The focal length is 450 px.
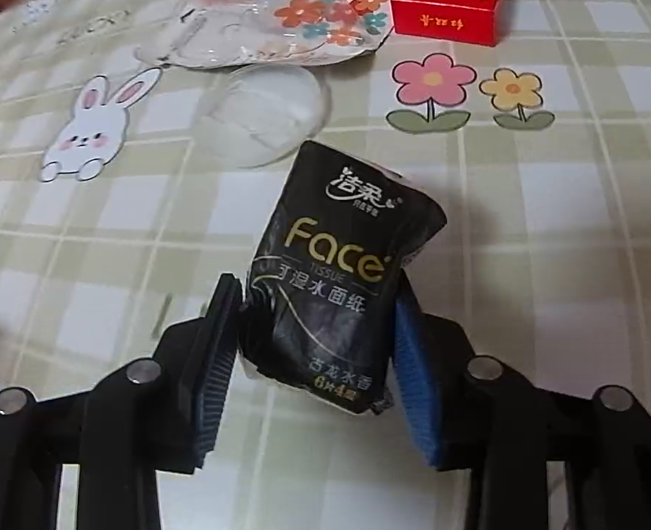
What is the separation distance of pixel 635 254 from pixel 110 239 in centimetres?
23.0

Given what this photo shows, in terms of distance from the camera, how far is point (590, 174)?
162 millimetres

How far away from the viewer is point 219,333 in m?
0.10

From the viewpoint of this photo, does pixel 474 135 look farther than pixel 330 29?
No

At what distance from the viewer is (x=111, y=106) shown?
25.3 centimetres

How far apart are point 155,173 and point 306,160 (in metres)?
0.12

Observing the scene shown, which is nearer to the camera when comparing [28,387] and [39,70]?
[28,387]

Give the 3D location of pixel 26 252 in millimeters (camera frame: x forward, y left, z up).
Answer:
(213, 166, -1)

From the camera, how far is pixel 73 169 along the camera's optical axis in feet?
0.77

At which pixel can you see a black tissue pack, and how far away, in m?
(331, 278), 0.111 m

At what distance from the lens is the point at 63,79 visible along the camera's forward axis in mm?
289

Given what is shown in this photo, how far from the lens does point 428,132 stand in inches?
7.46

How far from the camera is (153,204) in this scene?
0.21m

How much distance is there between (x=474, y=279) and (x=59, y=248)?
19.9 centimetres

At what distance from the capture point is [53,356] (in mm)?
180

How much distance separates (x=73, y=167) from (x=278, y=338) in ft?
0.65

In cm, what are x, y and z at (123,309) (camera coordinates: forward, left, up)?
(18.4, 8.7, -2.2)

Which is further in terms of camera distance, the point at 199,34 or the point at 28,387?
the point at 199,34
